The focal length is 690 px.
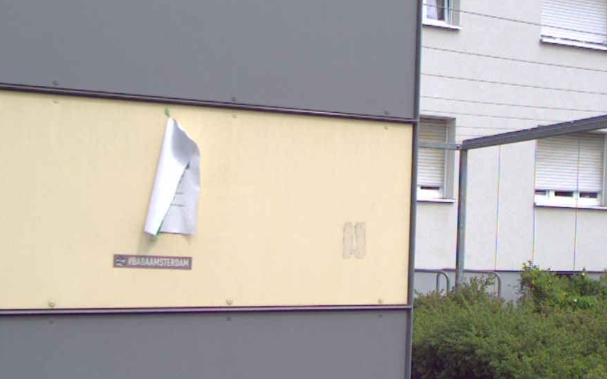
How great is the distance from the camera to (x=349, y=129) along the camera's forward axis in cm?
203

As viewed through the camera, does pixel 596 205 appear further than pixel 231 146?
Yes

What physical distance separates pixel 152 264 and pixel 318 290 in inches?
18.8

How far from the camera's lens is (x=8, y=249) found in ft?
5.46

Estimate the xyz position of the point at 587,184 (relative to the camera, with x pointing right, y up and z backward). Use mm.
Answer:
(5457, 74, -13330)

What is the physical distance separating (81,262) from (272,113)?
2.17 ft

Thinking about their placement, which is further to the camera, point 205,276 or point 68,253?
point 205,276

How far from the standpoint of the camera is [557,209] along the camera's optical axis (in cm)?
1244

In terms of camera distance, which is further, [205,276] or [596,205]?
[596,205]

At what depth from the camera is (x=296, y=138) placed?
196 cm

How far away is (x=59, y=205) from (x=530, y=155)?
1181 centimetres

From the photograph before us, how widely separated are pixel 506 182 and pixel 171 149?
1072 centimetres

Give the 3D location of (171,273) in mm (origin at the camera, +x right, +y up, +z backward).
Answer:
(-351, -214, -1810)

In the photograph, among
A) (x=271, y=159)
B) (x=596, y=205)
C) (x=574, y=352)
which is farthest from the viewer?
(x=596, y=205)

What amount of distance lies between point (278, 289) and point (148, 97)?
61cm

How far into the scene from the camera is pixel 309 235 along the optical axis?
201cm

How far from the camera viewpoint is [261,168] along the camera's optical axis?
1984 millimetres

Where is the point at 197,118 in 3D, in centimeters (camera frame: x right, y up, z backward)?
(-28, 18, -182)

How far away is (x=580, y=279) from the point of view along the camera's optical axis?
37.2 ft

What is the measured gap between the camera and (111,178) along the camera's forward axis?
174 cm

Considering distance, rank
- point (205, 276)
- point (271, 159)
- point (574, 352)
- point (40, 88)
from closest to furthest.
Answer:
point (40, 88), point (205, 276), point (271, 159), point (574, 352)

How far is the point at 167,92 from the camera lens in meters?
1.80

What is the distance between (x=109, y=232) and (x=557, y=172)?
40.1ft
